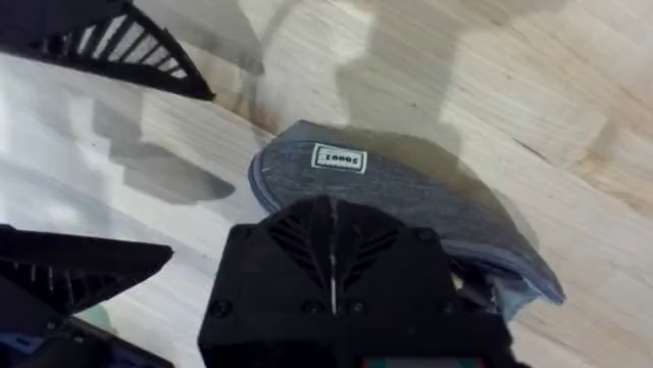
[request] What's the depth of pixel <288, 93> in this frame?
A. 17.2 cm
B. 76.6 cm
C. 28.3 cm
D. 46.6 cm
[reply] C
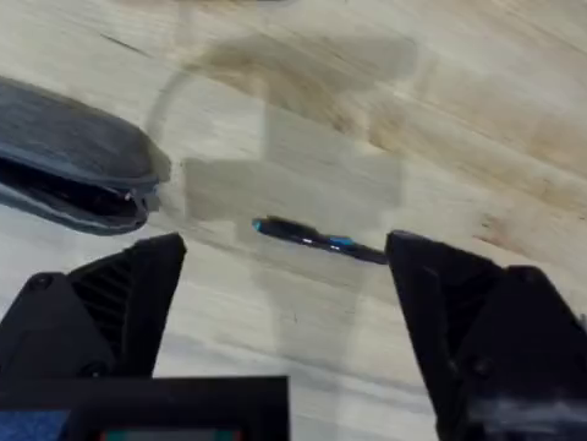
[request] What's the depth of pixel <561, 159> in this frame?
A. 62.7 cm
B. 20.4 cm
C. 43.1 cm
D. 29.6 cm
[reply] C
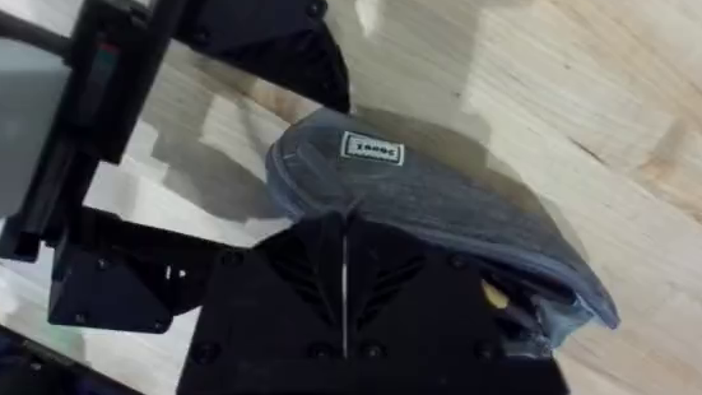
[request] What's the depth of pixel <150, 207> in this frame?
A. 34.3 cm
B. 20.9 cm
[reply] A
